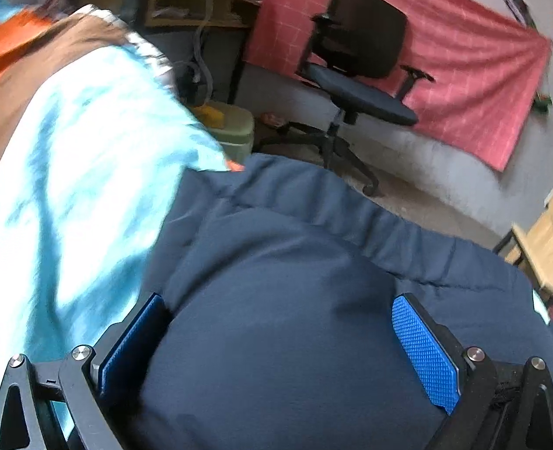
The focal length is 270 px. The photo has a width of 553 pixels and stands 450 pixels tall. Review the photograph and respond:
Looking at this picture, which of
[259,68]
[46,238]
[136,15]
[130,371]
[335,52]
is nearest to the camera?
[130,371]

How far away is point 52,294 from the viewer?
12.0 cm

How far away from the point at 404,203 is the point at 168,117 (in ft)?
4.74

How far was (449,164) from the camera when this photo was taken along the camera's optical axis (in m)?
1.45

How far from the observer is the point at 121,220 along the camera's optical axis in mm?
160

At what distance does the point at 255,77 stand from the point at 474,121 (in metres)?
1.36

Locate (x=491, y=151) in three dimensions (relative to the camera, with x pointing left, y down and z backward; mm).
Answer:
(-1406, -465, -1286)

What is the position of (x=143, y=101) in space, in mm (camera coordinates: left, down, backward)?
(126, -115, -211)

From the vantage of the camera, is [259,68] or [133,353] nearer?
[133,353]

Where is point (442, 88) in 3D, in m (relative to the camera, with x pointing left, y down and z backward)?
(-0.943, -0.767, -1.164)

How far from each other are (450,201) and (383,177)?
59.7cm

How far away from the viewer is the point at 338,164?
141.9 centimetres

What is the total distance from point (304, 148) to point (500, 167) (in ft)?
4.31

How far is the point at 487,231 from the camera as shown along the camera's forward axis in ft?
5.31

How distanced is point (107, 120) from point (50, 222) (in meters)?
0.10

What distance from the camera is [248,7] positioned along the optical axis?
892 millimetres

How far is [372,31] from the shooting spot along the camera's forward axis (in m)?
0.96

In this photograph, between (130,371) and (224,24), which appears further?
(224,24)

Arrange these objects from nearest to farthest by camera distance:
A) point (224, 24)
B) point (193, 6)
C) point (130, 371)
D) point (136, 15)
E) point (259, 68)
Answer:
1. point (130, 371)
2. point (136, 15)
3. point (193, 6)
4. point (224, 24)
5. point (259, 68)

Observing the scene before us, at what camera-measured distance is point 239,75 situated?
137.2 cm

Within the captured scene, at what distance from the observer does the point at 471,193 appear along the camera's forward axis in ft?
4.97

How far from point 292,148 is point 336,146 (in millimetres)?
247

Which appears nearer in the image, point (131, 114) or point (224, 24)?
point (131, 114)
